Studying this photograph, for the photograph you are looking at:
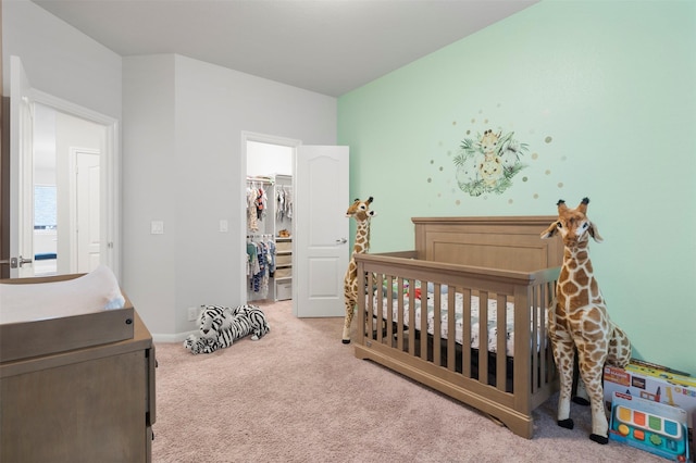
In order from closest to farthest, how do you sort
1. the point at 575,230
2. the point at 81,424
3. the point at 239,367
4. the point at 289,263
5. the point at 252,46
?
the point at 81,424, the point at 575,230, the point at 239,367, the point at 252,46, the point at 289,263

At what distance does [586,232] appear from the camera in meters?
1.70

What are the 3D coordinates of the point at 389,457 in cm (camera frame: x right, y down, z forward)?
(19, 100, 156)

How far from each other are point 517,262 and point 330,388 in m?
1.53

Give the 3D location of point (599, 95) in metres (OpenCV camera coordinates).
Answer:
(1.53, -0.83, 2.13)

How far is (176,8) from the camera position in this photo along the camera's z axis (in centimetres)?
243

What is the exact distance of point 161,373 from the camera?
2436 mm

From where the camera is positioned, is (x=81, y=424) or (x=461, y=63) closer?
(x=81, y=424)

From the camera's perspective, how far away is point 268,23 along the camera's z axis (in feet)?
8.63

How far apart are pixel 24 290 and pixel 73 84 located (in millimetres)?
2518

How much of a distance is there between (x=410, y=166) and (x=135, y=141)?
2.51 m

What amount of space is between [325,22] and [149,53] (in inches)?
64.9

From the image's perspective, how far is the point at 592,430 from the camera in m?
1.72

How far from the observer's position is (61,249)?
4.18 metres

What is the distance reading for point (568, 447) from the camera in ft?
5.36

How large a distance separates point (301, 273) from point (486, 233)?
2.02m

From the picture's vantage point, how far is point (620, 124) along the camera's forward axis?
6.76 feet

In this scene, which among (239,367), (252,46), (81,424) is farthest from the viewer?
(252,46)

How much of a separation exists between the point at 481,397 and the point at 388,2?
252cm

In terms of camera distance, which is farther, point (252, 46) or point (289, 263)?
point (289, 263)

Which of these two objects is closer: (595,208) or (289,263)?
(595,208)

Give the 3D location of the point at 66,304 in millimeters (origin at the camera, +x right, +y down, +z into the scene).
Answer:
(-702, 183, 879)

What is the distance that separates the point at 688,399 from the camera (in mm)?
1596
